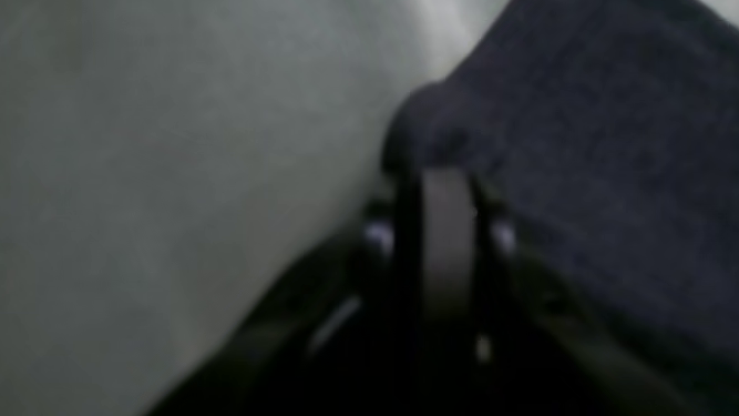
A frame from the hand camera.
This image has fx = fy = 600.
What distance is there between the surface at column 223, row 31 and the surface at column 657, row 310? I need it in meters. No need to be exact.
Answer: roughly 0.15 m
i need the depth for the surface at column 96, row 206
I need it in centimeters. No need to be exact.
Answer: roughly 17 cm
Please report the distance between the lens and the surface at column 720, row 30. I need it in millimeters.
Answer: roughly 190 mm
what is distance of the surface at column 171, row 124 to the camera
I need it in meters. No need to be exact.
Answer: roughly 0.18 m
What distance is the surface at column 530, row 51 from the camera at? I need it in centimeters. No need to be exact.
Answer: roughly 19 cm
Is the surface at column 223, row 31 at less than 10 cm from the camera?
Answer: nope
